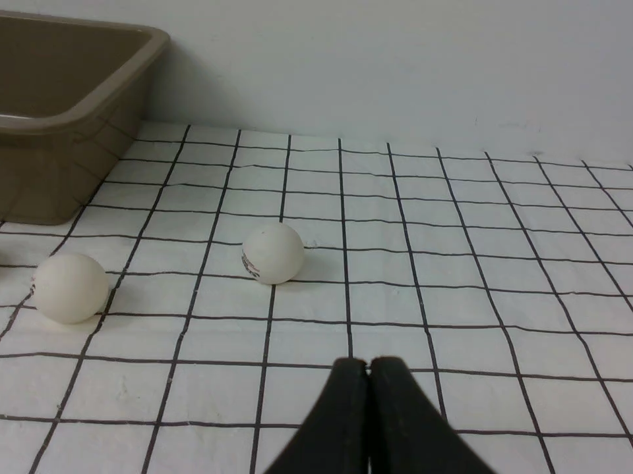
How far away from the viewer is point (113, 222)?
0.441m

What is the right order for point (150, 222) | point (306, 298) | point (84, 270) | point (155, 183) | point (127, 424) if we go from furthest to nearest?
point (155, 183) > point (150, 222) > point (306, 298) > point (84, 270) > point (127, 424)

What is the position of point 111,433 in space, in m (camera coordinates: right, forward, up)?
(-0.097, 0.289, -0.093)

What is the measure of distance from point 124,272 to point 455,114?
0.340 m

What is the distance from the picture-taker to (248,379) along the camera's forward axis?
0.321 m

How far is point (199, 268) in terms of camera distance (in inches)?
15.77

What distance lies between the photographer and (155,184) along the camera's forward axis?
1.606 feet

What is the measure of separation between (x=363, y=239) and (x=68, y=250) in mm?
202

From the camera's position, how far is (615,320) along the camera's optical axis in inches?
14.87

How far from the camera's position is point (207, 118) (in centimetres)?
58.7

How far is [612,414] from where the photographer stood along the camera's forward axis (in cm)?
31.3

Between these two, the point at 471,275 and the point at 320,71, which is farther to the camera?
the point at 320,71

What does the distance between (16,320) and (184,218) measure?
13.7 centimetres

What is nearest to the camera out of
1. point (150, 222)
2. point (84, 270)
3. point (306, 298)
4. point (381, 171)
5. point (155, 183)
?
point (84, 270)

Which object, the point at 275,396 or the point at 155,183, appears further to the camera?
the point at 155,183

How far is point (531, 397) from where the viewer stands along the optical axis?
1.050 feet

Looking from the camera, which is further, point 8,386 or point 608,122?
point 608,122

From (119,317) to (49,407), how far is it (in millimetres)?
69

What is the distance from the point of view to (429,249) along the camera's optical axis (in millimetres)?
434

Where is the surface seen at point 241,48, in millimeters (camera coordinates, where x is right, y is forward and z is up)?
(-68, 548, 170)

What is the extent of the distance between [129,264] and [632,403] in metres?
0.315

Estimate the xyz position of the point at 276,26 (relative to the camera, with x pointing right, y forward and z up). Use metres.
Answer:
(-0.035, 0.535, 0.186)

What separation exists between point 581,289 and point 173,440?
11.16 inches
